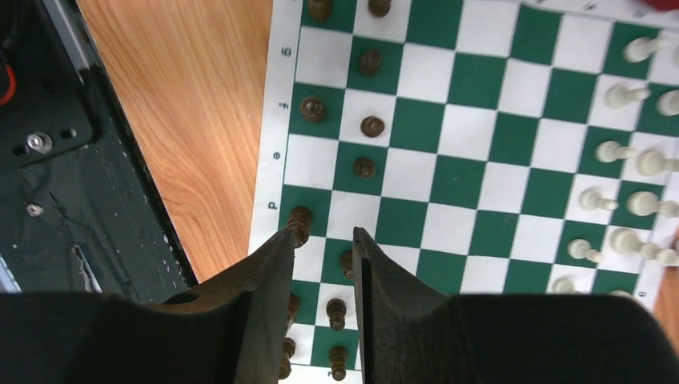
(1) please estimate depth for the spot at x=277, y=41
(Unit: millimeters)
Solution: ~238mm
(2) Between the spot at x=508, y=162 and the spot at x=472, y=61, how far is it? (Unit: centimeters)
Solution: ~8.0cm
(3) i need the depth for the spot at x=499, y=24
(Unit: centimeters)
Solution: ~24.1cm
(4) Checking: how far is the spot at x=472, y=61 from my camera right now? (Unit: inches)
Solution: ~9.6in
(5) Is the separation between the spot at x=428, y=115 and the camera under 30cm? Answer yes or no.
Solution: yes
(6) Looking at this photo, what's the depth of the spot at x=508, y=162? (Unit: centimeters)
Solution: ~25.9cm
